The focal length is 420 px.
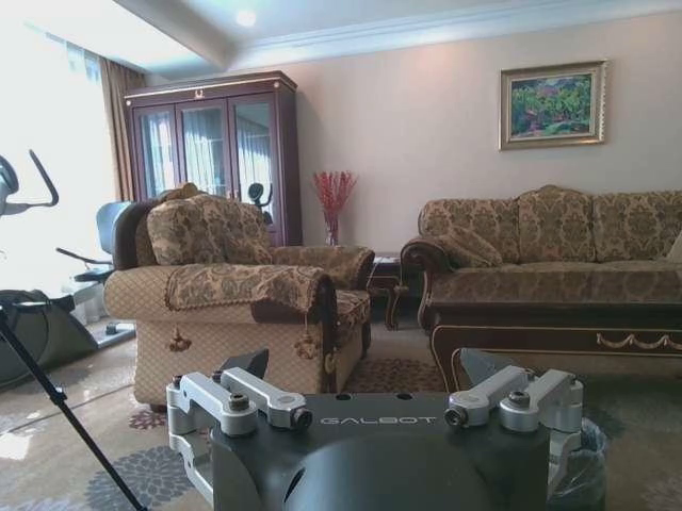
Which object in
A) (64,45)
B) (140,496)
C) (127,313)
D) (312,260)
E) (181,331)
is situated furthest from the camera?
(64,45)

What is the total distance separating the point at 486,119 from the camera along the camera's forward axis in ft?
11.552

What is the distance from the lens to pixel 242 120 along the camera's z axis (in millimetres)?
3623

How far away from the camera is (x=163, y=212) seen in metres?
1.756

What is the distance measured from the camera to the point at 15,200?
2.342 m

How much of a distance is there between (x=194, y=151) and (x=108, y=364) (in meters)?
2.046

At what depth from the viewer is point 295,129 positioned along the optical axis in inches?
151.20

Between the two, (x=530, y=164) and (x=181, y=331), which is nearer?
(x=181, y=331)

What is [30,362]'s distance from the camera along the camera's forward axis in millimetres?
998

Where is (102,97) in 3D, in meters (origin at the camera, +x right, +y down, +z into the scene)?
(-2.162, -1.481, 3.753)

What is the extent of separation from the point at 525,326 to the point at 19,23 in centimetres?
397.5

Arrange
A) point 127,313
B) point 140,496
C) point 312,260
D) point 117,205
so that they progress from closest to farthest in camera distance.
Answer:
point 140,496 → point 127,313 → point 312,260 → point 117,205

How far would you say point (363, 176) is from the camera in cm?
381.5

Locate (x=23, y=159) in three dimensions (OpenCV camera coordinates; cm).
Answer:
(-232.8, -74.8, 304.0)

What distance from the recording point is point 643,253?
3.014m

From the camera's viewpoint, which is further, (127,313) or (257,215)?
(257,215)

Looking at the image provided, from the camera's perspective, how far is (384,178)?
3776mm

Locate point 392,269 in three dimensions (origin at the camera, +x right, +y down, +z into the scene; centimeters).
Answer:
(35.6, 6.1, 300.4)

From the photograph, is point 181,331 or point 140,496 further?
point 181,331

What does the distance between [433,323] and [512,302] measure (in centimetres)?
31.1

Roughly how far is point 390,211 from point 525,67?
1.597 m

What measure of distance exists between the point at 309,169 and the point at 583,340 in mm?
2890

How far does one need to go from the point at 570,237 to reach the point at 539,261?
0.934ft
